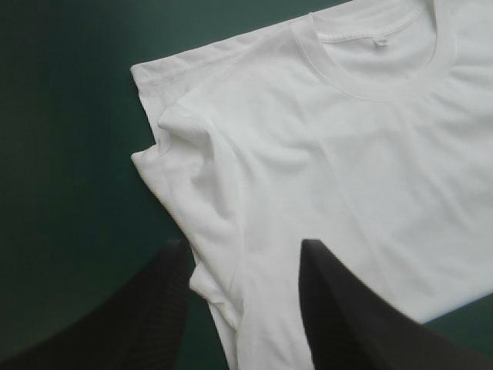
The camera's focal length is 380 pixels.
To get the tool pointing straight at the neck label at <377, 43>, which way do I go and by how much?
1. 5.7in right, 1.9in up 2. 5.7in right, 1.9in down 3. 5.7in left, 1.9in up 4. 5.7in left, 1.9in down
1.
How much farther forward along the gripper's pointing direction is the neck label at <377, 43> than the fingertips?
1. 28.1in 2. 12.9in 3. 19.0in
2.
